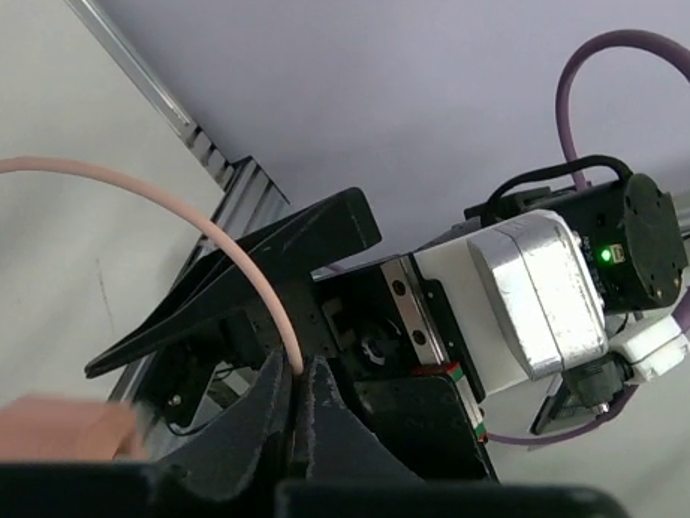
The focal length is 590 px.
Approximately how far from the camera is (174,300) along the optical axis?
257mm

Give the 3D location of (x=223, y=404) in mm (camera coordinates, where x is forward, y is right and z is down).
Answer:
(653, -138, 166)

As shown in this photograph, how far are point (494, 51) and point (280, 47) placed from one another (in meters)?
0.25

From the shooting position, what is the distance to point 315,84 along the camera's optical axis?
734 mm

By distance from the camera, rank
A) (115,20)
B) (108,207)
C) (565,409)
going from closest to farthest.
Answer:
(108,207) → (565,409) → (115,20)

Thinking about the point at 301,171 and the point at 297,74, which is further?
the point at 301,171

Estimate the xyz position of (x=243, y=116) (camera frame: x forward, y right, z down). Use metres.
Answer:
(0.788, -0.136, -0.189)

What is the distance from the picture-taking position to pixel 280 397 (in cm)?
10.9

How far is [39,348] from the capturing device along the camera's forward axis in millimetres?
498

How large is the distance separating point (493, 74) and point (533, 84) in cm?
4.7

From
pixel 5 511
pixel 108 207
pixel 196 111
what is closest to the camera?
pixel 5 511

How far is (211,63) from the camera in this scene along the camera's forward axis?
2.431ft

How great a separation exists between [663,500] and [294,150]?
1.14 m

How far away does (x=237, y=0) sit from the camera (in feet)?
2.23

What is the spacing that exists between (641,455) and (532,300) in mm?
1189

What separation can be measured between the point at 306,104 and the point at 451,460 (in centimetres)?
60.8

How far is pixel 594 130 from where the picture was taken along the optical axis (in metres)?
0.72

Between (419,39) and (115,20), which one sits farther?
(115,20)

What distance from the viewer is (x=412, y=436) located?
0.747ft

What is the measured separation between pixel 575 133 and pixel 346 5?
31.3 centimetres

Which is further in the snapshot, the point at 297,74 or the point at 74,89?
the point at 297,74

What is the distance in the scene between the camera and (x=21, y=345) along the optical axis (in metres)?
0.48

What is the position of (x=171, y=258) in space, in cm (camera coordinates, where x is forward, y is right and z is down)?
(65.9, -19.7, 0.0)
